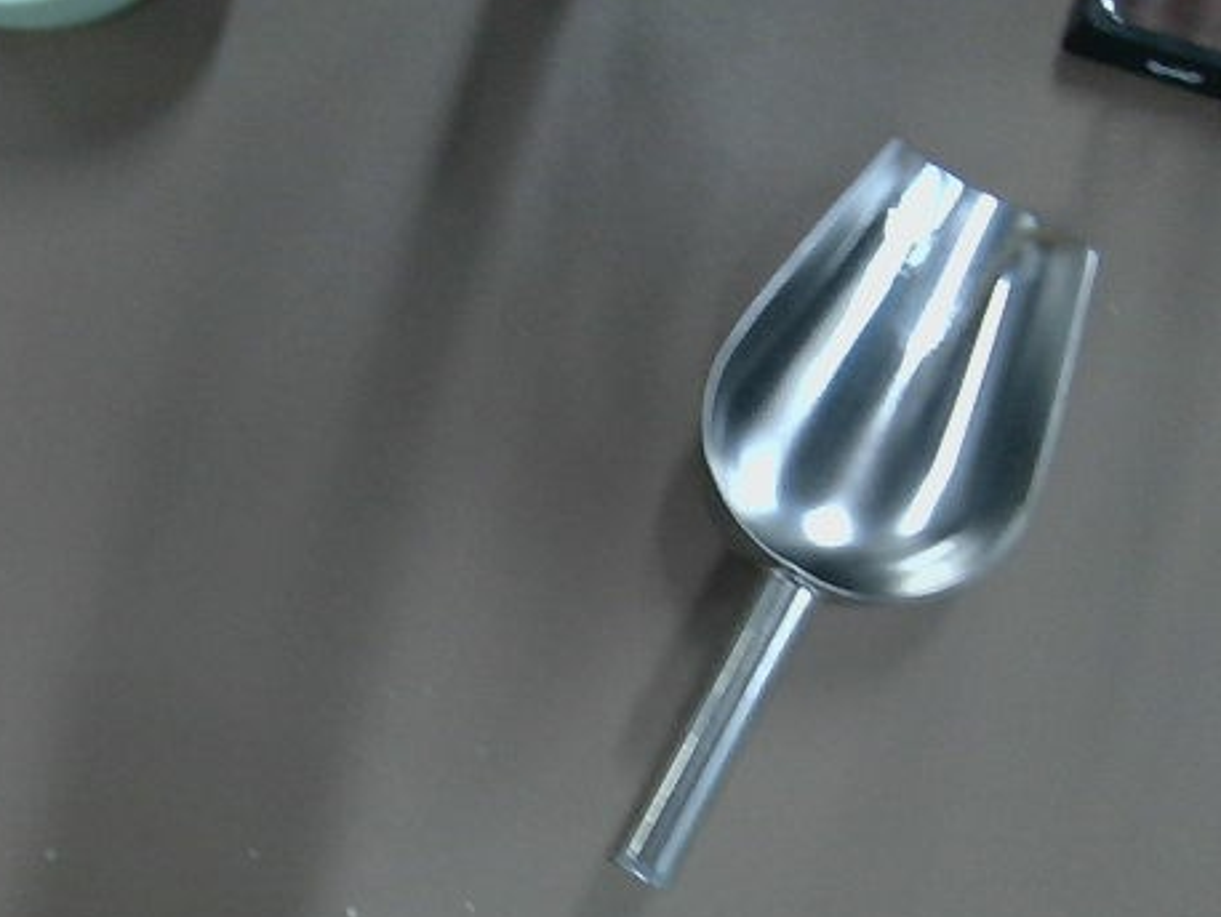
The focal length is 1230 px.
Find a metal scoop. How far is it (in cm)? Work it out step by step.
Pixel: (886, 393)
Edges: (631, 874), (1003, 200)
Size in pixels = sqrt((1003 - 631)^2 + (874 - 200)^2) = 770 px
True size: about 22.6 cm
Distance = focal length * true size / size in pixels = 1230 * 22.6 / 770 = 36.1 cm
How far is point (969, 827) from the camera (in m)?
0.385
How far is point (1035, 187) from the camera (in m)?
0.384
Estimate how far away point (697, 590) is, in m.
0.387
